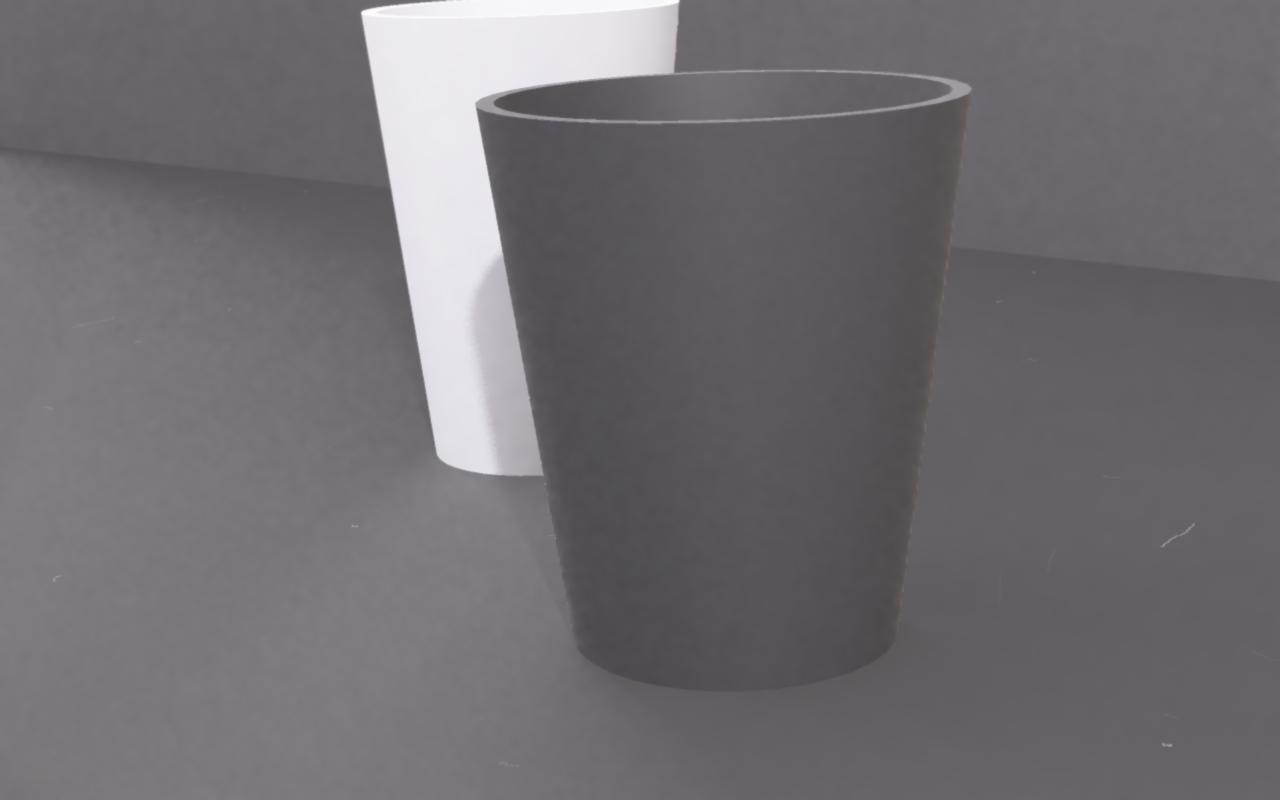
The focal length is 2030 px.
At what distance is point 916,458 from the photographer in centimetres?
33.7

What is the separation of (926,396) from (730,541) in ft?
0.141

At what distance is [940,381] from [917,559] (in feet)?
0.467

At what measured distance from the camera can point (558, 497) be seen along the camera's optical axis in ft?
1.108

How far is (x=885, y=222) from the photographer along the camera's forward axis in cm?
30.9

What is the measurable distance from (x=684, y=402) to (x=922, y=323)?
0.042 meters

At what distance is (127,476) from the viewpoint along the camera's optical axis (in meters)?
0.466

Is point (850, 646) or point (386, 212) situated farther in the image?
point (386, 212)

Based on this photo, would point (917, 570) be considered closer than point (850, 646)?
No

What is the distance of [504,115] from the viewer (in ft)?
1.030

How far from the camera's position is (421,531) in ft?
1.373

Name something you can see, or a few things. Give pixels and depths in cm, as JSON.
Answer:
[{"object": "cup", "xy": [729, 354], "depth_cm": 30.9}]

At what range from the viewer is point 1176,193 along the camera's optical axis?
65.3cm

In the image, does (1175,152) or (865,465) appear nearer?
(865,465)

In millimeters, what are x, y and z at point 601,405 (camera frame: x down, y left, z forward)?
(1, 6, 319)

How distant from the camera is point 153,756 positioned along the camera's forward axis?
31.3 centimetres

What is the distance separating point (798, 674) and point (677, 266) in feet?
0.239

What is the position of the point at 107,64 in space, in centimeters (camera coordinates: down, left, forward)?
(-16.9, 26.9, 102.6)
